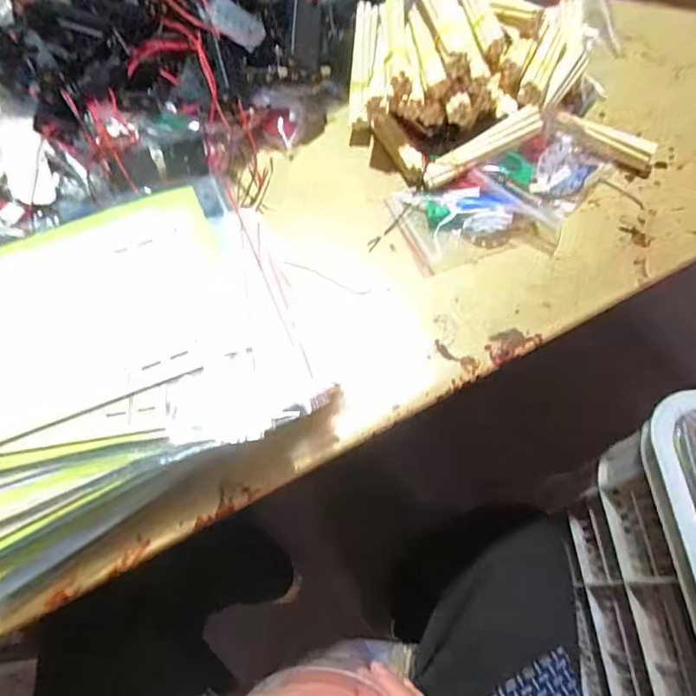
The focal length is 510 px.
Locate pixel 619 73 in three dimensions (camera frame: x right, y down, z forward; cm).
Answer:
(25.6, -25.9, 48.4)

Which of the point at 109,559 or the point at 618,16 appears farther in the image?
the point at 618,16

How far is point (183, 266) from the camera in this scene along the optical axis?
32.9 cm

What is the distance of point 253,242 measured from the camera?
35.1 centimetres

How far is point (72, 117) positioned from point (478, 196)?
316mm

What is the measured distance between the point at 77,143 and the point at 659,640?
638 millimetres

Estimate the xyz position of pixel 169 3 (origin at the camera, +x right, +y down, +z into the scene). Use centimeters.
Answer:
(-14.2, -27.4, 40.8)

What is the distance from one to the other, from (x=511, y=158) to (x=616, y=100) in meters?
0.160

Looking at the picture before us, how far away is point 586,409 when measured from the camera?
134.5 centimetres

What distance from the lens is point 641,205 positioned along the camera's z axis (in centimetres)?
41.5

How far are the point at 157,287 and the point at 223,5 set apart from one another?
273 millimetres

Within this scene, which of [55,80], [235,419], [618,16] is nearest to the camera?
[235,419]

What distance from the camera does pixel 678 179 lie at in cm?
42.5

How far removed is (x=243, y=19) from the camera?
1.409 ft

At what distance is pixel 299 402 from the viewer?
293 mm

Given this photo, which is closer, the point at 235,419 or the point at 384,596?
the point at 235,419

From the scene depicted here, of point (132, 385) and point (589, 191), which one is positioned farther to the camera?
point (589, 191)

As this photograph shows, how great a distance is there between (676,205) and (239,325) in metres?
0.358

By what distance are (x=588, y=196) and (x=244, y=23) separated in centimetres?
31.9

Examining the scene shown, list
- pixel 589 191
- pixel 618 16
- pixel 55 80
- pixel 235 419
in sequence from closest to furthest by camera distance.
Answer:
pixel 235 419
pixel 55 80
pixel 589 191
pixel 618 16

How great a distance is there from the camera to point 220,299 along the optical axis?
322 mm

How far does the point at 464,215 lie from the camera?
39.7 centimetres

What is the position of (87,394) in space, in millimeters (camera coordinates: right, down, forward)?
(-146, 26, 287)
